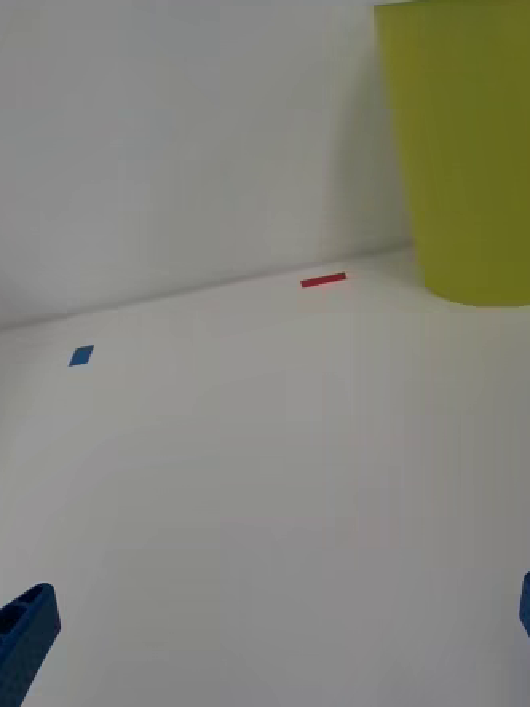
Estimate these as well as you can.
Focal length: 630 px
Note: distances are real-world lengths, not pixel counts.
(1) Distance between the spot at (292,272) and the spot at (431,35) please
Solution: ~288 mm
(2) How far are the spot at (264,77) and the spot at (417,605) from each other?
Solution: ~483 mm
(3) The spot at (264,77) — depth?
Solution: ~591 mm
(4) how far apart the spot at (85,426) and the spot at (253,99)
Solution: ~334 mm
